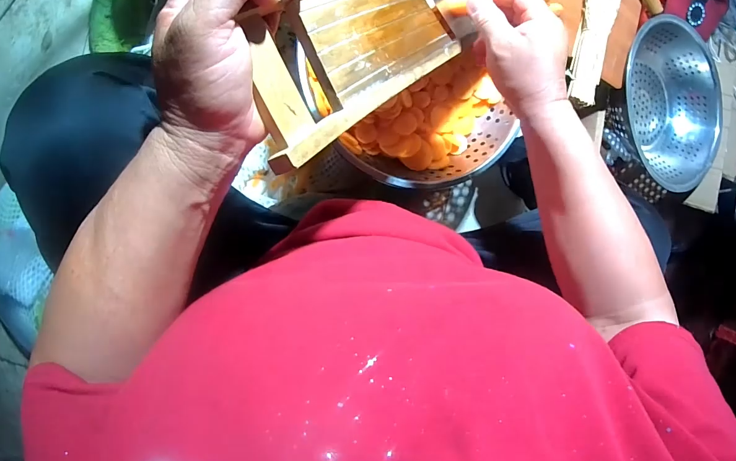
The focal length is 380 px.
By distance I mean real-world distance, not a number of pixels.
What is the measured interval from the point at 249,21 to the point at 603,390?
0.276 metres

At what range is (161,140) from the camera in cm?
17.2

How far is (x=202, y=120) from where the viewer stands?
166mm

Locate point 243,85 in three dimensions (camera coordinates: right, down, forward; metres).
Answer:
(-0.062, -0.067, 0.167)

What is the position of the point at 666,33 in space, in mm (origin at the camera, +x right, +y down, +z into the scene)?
(603, -423, 537)

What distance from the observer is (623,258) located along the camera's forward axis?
25.0 cm

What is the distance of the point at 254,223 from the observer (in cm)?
31.7

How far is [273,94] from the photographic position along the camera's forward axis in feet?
0.640

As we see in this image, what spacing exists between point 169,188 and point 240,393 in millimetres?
104

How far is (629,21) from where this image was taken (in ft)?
1.581

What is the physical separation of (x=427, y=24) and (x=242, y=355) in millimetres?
277

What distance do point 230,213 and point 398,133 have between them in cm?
26.9

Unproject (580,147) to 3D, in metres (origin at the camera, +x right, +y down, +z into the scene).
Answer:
(0.163, -0.064, 0.257)

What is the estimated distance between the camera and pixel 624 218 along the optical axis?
0.252 metres

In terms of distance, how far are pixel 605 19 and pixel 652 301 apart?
0.441 metres

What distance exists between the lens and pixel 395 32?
0.251 metres

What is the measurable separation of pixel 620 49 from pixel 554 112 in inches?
16.81

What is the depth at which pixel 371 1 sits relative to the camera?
0.765ft
